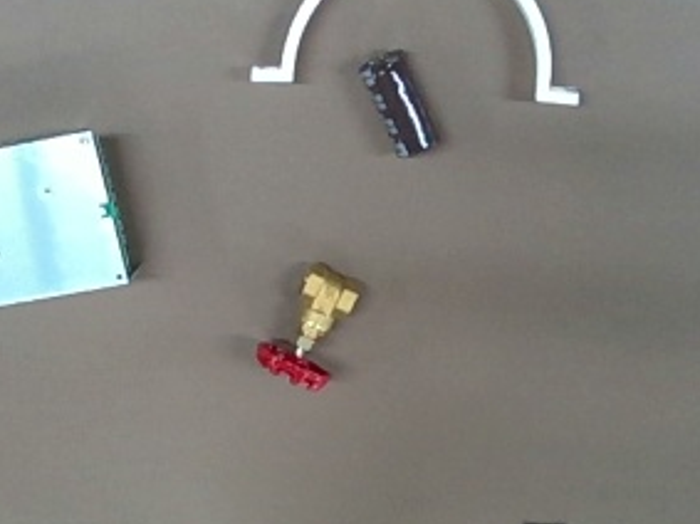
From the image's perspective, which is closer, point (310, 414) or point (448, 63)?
point (448, 63)

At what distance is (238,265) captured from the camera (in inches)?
24.81

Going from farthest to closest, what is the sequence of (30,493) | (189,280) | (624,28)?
1. (30,493)
2. (189,280)
3. (624,28)

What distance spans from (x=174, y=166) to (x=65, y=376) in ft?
0.547

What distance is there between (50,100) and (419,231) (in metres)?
0.251

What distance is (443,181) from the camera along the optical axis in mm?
616

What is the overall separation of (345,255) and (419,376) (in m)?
0.098

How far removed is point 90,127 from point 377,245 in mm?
200

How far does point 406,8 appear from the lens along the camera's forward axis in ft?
1.920

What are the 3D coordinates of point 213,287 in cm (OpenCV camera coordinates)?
(-9.1, 1.7, 63.4)

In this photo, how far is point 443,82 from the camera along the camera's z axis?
23.56 inches

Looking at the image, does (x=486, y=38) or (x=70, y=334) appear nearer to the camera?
(x=486, y=38)

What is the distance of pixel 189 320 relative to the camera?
0.640 metres

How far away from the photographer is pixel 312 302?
61.6cm

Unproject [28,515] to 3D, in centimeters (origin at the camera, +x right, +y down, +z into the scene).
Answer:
(-23.0, 18.1, 68.0)

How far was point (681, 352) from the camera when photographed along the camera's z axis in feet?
2.134

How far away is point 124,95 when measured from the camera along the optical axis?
1.960 ft

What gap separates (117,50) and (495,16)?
23.6 centimetres

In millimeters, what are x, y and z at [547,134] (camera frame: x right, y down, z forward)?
(124, -81, 608)

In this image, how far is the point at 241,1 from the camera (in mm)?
582

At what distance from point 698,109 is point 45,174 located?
406 mm

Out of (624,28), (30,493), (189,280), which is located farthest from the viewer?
(30,493)

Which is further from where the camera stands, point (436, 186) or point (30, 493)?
point (30, 493)
